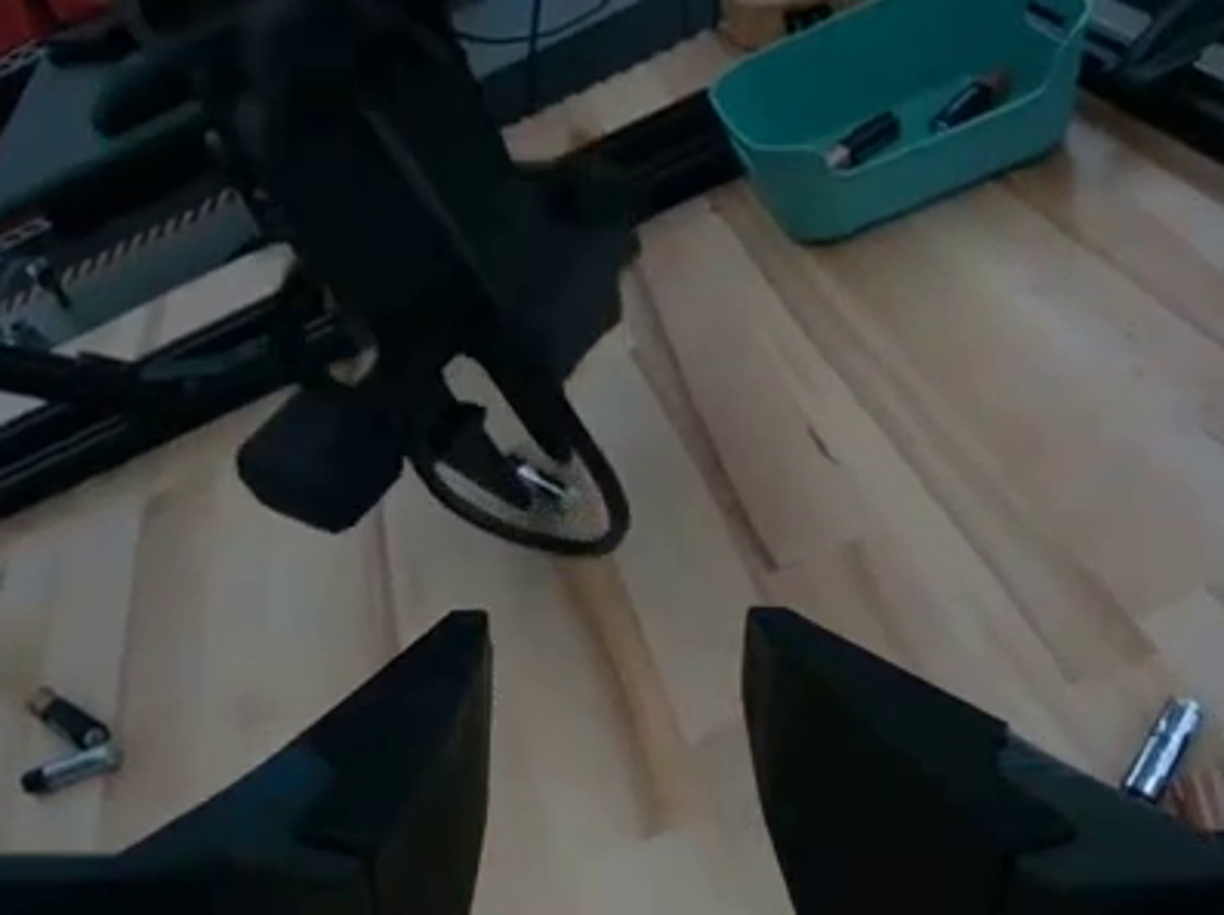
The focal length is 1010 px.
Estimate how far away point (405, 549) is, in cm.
43.9
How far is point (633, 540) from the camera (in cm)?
39.3
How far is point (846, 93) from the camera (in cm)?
51.1
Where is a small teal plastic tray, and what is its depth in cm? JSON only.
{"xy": [985, 20], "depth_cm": 48.7}
